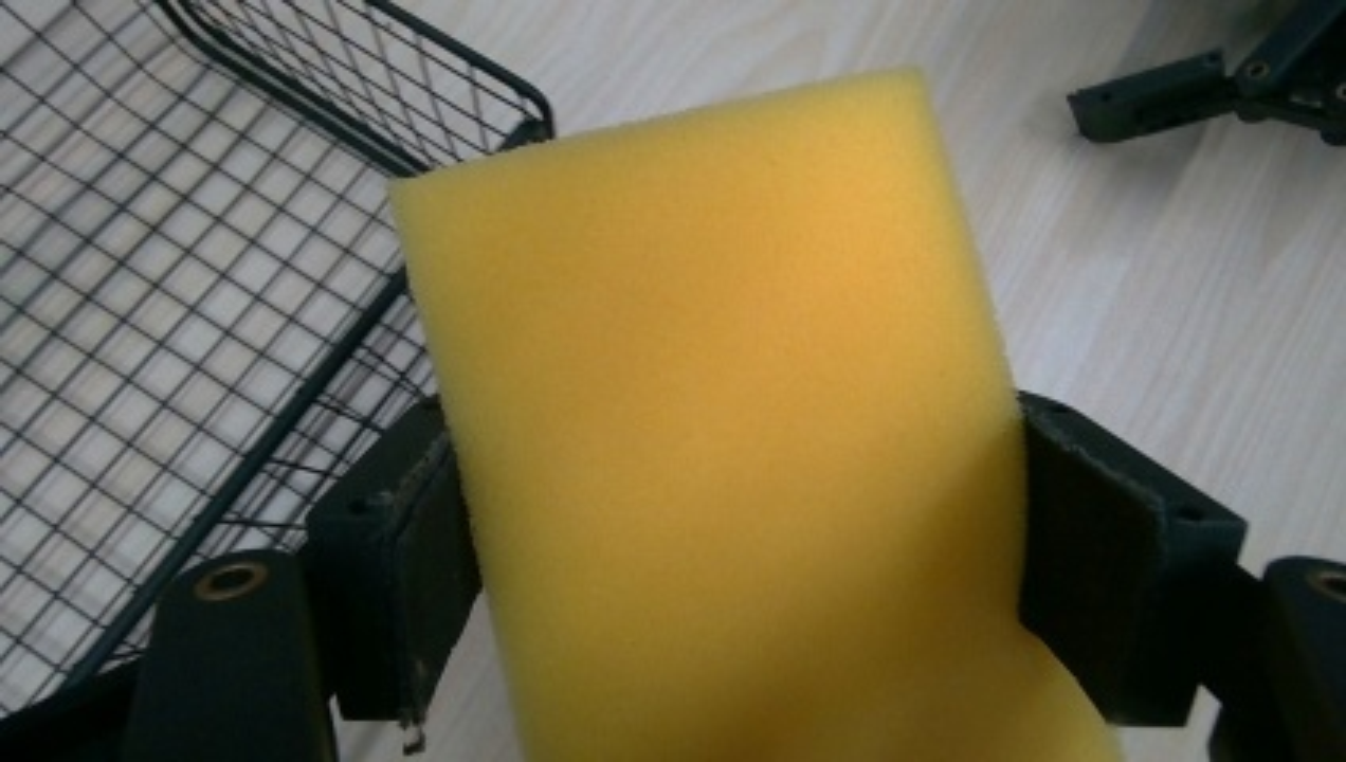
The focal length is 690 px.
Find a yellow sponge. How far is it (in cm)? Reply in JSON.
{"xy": [731, 411], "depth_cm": 7.8}
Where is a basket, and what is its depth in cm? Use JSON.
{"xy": [211, 122], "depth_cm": 21.6}
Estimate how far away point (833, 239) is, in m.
0.08
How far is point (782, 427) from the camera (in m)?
0.08
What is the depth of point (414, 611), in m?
0.07
